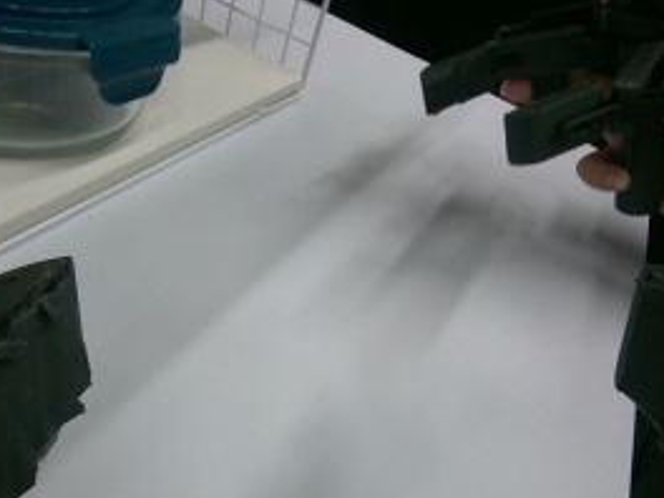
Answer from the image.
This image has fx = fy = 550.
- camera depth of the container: 0.202 m.
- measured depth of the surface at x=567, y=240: 0.373 m.
